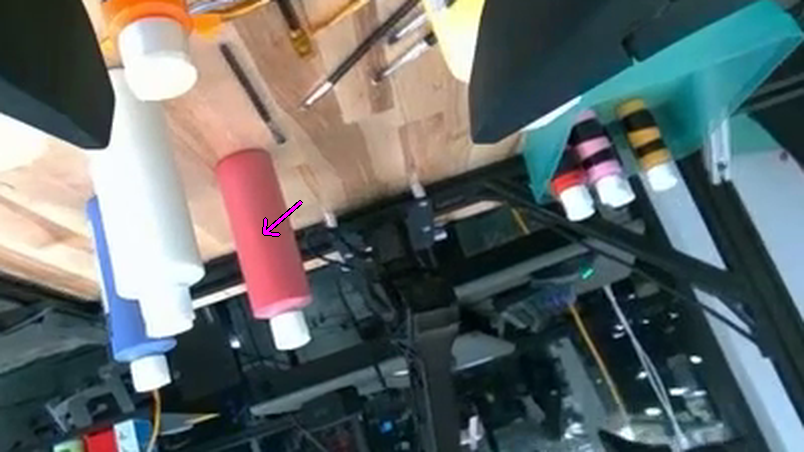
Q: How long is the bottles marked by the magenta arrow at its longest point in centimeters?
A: 17.1 cm
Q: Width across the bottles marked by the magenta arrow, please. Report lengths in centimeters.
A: 4.9 cm
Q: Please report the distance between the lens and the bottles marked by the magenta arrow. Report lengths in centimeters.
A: 52.8 cm
